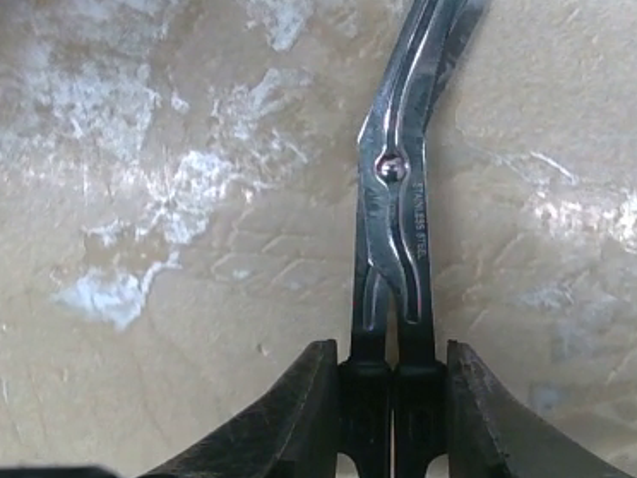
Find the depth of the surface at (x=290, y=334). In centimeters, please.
around 16.6 cm
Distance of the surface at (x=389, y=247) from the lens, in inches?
around 5.6 in
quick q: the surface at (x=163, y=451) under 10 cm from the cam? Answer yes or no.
no
